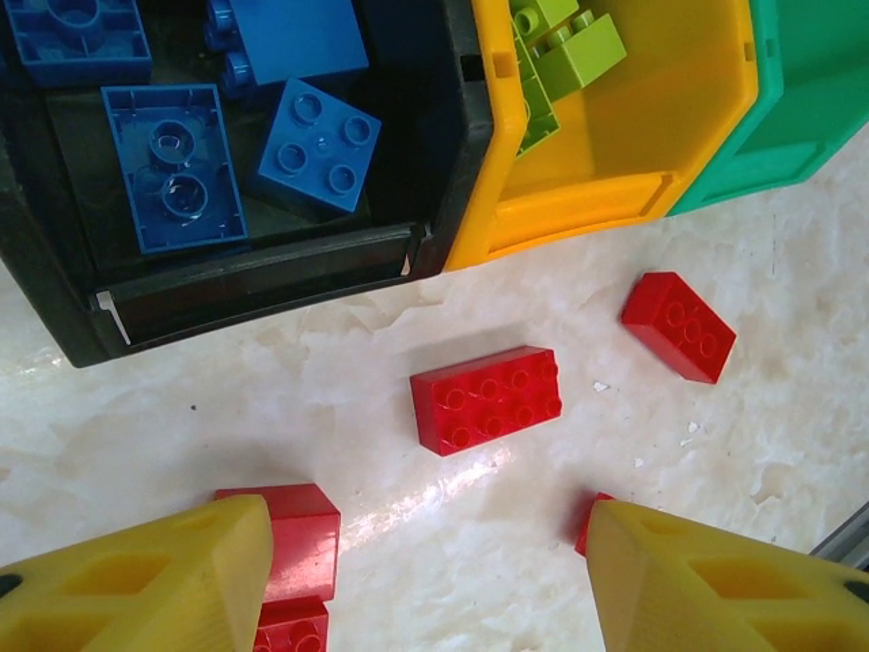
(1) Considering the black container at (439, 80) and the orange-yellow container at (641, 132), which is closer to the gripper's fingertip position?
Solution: the black container
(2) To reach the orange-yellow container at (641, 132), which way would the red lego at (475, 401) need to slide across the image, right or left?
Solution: right
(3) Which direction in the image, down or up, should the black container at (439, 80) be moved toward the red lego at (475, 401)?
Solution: down
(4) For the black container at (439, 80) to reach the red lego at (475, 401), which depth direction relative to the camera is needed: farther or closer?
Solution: farther
